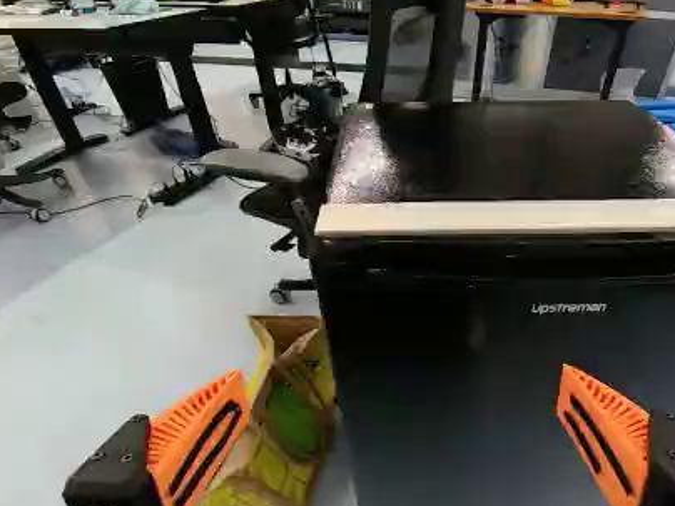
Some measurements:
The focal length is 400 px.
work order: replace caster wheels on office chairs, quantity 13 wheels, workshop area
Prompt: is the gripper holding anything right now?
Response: no, it's empty

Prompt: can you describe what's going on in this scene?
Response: an open gripper with orange fingers is in front of a black upstreman appliance that looks like a mini fridge, with a yellow and brown bag on the floor beside it. behind that there are office chairs, desks with dark legs and some cables on a pale floor.

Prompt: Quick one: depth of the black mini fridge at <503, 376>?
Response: 395mm

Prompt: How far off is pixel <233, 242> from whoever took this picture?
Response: 1808mm

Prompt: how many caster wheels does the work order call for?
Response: the work order calls for 13 caster wheels.

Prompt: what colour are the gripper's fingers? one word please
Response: orange

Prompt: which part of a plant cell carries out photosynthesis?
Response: the chloroplast

